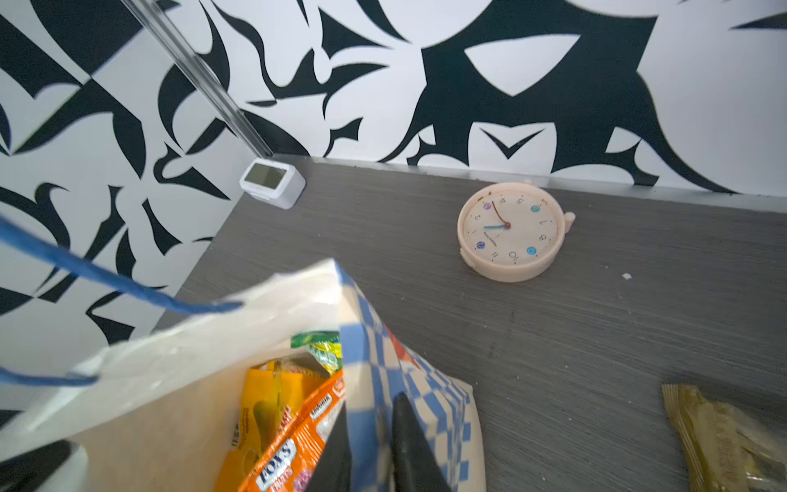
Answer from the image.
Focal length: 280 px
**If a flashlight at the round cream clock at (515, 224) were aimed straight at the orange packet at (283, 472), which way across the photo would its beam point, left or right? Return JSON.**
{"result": "left"}

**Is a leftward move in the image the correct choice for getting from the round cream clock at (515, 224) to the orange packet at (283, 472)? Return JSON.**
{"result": "yes"}

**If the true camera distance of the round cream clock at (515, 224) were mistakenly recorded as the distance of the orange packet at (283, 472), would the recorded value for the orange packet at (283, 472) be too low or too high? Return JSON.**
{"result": "too high"}

